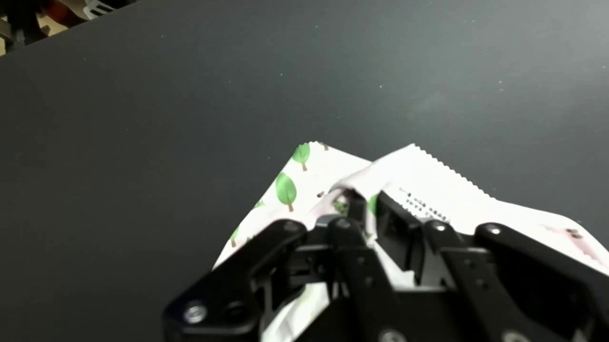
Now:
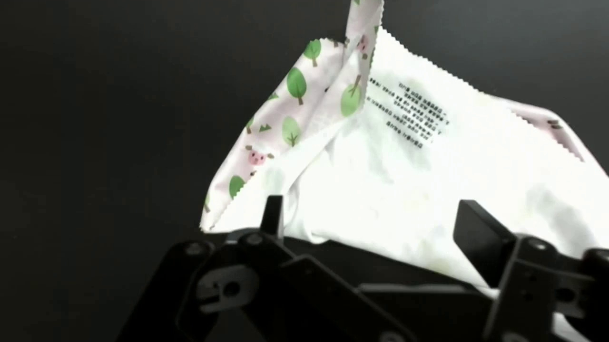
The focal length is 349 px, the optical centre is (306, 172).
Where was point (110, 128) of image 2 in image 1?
[72, 249]
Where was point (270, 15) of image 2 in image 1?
[252, 122]
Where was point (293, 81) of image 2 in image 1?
[280, 189]
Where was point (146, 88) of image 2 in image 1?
[117, 203]
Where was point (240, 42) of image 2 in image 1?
[220, 150]
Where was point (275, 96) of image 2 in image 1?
[260, 206]
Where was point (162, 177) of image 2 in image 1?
[130, 305]
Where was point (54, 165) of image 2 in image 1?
[1, 296]
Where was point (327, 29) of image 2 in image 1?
[313, 133]
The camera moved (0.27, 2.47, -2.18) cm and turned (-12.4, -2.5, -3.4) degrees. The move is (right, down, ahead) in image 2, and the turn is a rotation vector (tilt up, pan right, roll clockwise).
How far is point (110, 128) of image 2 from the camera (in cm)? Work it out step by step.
Match in image 1: (72, 249)
Lens distortion: small
Without the rotation = (72, 249) rotated by (12.4, 2.5, 3.4) degrees = (96, 158)
Disparity in y = 158 - 128 = 30 px
Pixels from centre = 158 - 172 = -14 px
Depth = (focal length × move down - pixels from centre × move ahead) / disparity = (349 × 2.47 - (-14) × (-2.18)) / 30 = (862.03 - 30.52) / 30 = 831.51 / 30 = 27.7 cm
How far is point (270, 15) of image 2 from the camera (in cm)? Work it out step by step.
Match in image 1: (252, 122)
Lens distortion: small
Without the rotation = (252, 122) rotated by (12.4, 2.5, 3.4) degrees = (270, 39)
Disparity in y = 39 - 15 = 24 px
Pixels from centre = 39 - 172 = -133 px
Depth = (focal length × move down - pixels from centre × move ahead) / disparity = (349 × 2.47 - (-133) × (-2.18)) / 24 = (862.03 - 289.94) / 24 = 572.09 / 24 = 23.8 cm
